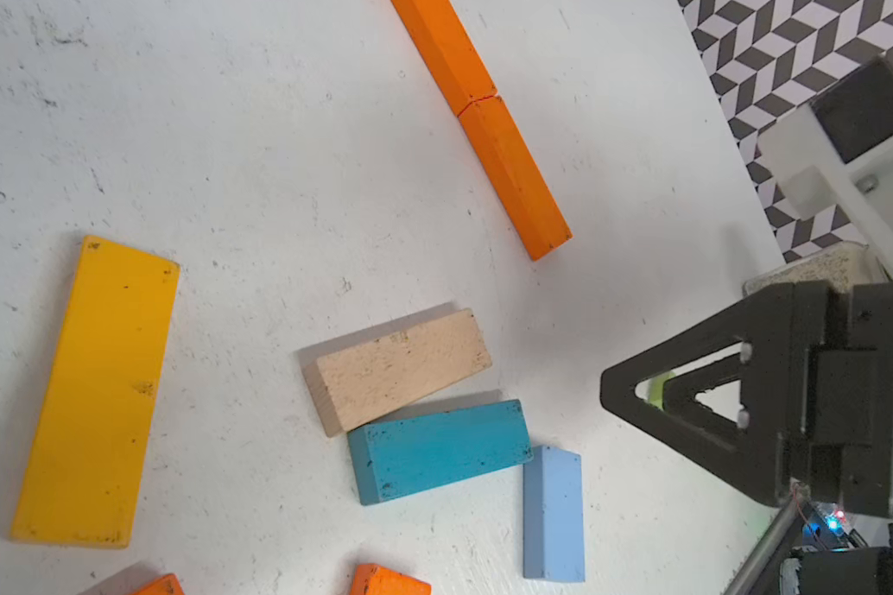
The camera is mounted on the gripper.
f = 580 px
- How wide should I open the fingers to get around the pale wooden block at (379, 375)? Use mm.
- approximately 29 millimeters
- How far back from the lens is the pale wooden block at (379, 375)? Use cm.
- approximately 24.6 centimeters
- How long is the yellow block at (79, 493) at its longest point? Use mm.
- approximately 88 millimeters
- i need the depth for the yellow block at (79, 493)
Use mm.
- approximately 169 millimeters
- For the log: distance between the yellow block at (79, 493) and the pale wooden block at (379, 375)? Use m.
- approximately 0.116 meters
